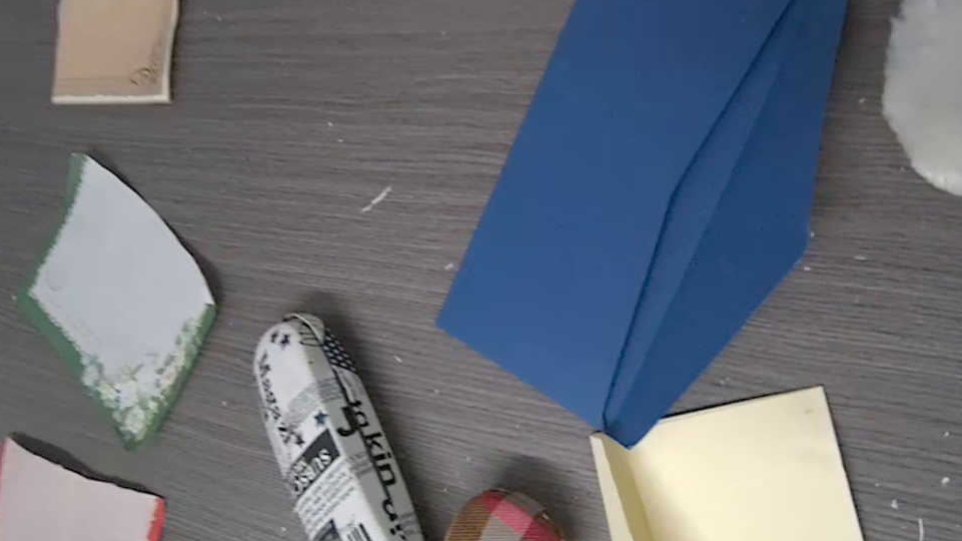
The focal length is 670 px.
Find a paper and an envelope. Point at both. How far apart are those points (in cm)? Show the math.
Paper: at (726, 501), depth ≈ 30.4 cm
Envelope: at (639, 238), depth ≈ 32.7 cm
Gap across the image ≈ 11.8 cm
Depth gap = 32.7 - 30.4 = 2.3 cm
Distance = √(gap across the image² + depth gap²) = √(11.8² + 2.3²) = 12.0 cm
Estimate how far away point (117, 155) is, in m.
0.480
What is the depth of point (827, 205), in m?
0.298
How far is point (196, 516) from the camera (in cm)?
42.9
